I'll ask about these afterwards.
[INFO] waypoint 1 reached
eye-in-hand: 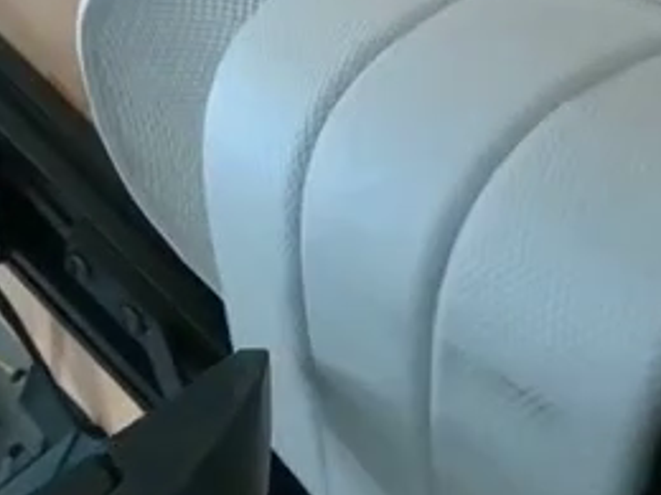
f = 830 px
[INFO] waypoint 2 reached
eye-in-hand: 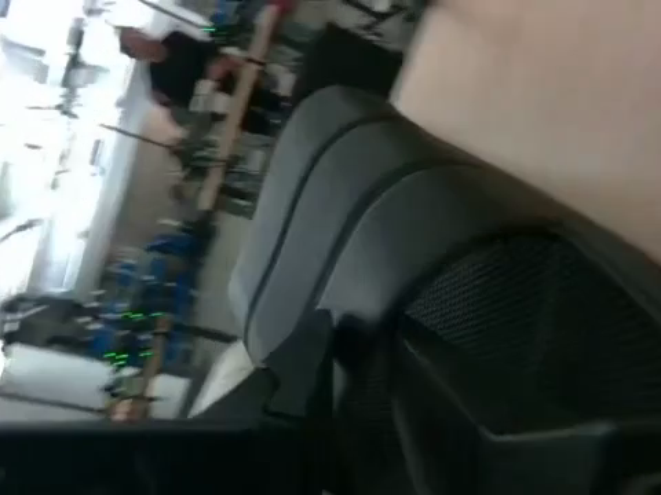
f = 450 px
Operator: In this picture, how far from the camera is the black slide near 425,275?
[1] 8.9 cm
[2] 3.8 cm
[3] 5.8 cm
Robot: 1
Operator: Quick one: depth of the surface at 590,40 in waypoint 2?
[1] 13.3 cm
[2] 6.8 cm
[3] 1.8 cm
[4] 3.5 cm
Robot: 1
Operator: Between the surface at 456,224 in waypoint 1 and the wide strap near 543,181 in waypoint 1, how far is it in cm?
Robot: 0.9 cm
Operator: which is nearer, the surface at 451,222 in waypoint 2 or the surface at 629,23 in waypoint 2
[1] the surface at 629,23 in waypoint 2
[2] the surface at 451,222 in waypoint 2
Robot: 2
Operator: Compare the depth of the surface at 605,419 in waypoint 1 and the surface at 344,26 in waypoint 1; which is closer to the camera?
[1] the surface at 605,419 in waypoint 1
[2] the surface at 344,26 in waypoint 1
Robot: 1
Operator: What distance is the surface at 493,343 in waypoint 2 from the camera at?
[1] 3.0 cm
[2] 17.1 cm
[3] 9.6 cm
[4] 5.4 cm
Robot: 3
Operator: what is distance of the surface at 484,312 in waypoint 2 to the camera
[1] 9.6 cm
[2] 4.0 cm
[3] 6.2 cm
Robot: 1
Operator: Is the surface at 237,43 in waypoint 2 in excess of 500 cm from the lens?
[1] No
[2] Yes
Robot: 1
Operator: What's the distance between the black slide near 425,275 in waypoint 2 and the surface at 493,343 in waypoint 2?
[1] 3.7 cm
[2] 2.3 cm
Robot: 2
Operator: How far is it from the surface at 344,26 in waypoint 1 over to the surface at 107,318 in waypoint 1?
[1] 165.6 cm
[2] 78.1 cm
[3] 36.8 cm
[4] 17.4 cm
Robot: 4
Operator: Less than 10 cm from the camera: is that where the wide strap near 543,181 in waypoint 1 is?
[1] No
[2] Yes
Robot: 2
